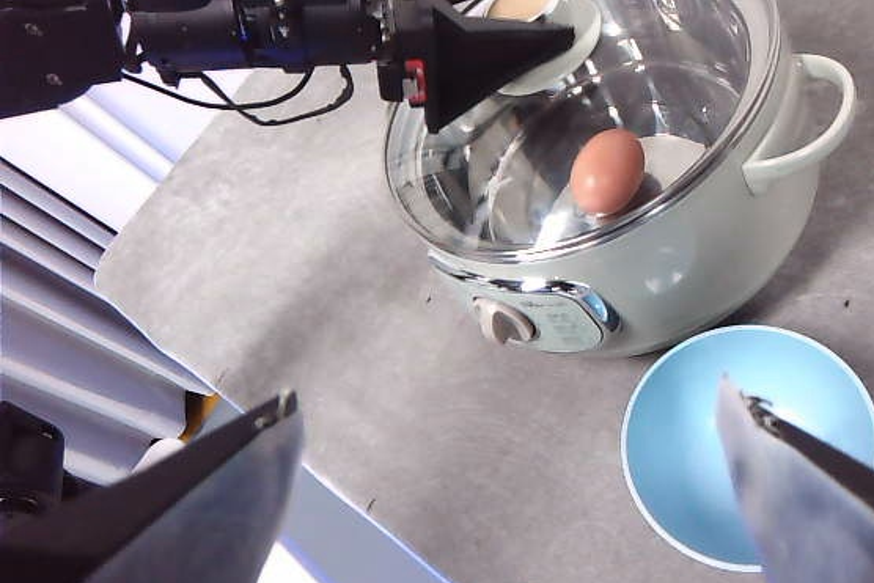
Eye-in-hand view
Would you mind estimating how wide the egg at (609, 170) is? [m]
0.041 metres

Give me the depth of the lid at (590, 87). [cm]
Looks like 46.9 centimetres.

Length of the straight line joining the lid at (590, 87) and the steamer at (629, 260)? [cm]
It comes to 17.5 centimetres.

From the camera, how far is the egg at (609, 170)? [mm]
418 millimetres.

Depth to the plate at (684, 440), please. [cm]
38.1 centimetres from the camera.

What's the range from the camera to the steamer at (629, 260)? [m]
Looks like 0.339 metres.

